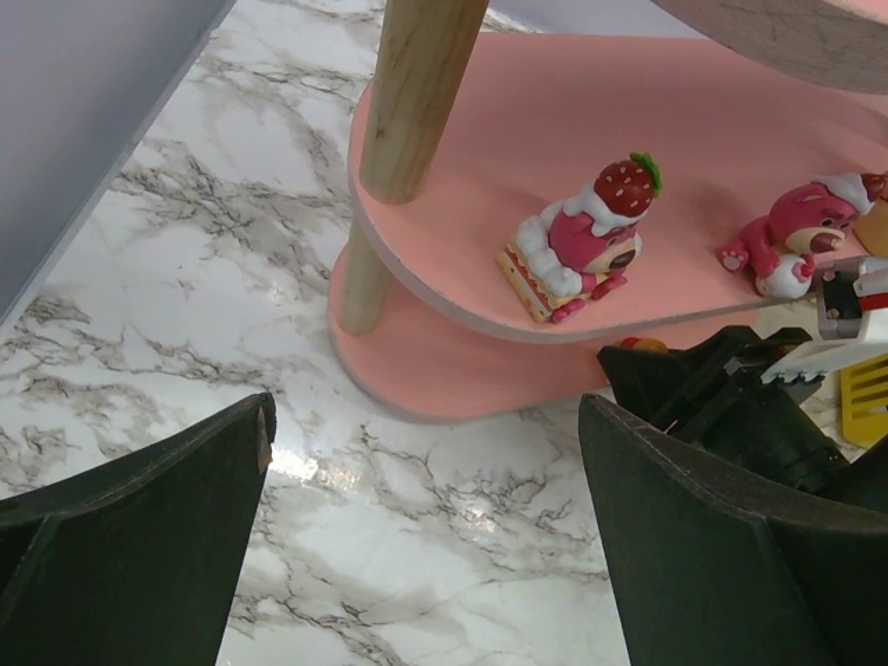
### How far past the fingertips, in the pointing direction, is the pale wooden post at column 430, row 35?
3.7 in

